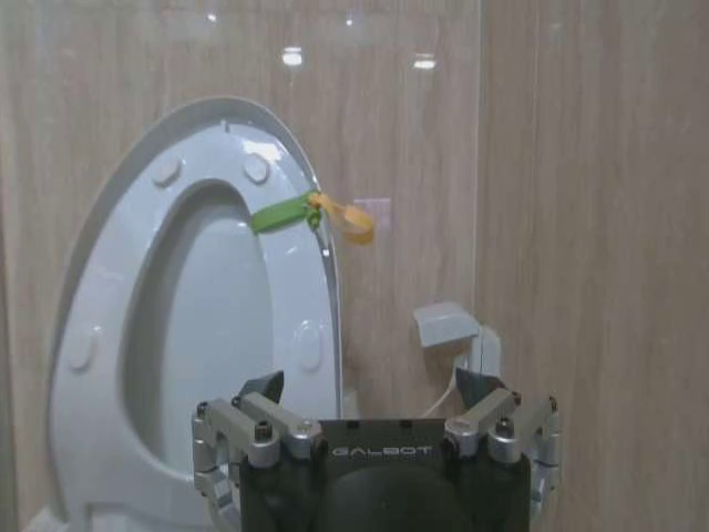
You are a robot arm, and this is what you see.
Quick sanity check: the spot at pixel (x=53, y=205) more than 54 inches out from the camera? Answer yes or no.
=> No.
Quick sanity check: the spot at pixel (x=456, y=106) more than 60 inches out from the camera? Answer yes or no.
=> No.
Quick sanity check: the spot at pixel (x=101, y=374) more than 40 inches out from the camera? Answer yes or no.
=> No.
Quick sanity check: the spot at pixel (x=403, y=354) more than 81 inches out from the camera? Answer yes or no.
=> No.
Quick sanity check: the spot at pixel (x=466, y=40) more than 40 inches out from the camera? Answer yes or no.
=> No.
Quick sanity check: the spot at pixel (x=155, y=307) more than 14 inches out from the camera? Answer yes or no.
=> Yes.
